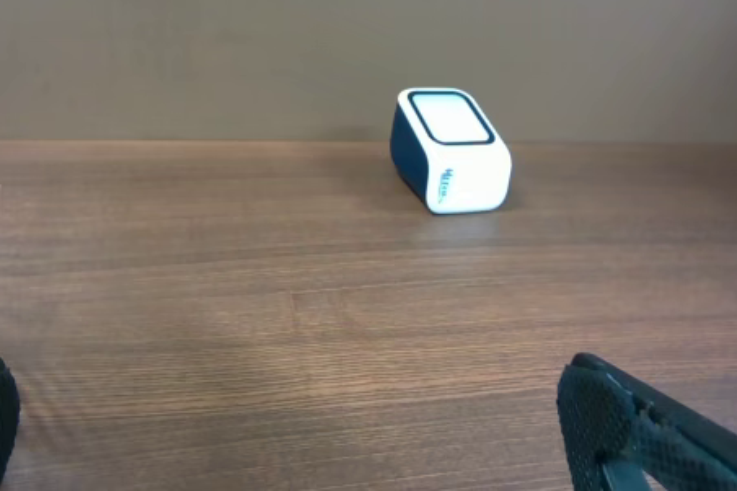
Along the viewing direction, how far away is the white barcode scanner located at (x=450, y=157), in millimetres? About 492 mm
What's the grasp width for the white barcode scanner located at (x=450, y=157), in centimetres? About 11.6 cm
